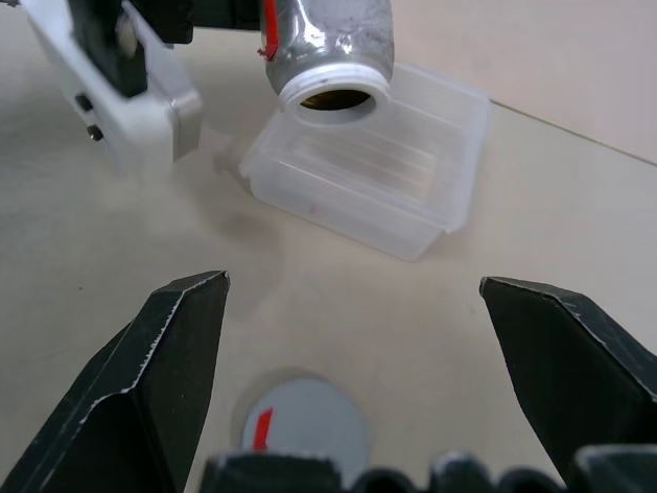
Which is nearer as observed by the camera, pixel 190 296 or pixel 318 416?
pixel 190 296

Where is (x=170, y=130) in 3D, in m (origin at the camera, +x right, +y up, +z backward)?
(-0.047, 0.035, -0.121)

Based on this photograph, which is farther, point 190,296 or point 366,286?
point 366,286

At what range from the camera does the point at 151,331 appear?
6.5 centimetres

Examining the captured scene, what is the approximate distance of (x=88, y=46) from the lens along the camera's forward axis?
112 millimetres

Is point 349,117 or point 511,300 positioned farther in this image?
point 349,117

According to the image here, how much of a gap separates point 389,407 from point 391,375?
0.57 inches

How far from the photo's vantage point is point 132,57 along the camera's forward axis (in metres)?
0.109

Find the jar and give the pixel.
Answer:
(325, 40)

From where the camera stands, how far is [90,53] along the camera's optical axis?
0.112 meters

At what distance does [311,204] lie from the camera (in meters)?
0.222

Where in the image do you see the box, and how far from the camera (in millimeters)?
[382, 175], 253 millimeters

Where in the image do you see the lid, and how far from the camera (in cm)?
(304,428), 17.0 cm

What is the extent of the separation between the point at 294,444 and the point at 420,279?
10.6 centimetres

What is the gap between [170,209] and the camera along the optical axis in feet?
0.704

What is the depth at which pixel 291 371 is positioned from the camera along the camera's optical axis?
0.603 ft

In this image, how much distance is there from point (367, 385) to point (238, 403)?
0.057m

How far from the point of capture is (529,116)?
1.054 feet

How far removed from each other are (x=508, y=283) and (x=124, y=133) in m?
0.109

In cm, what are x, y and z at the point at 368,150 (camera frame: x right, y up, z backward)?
(2.5, 6.1, -26.2)
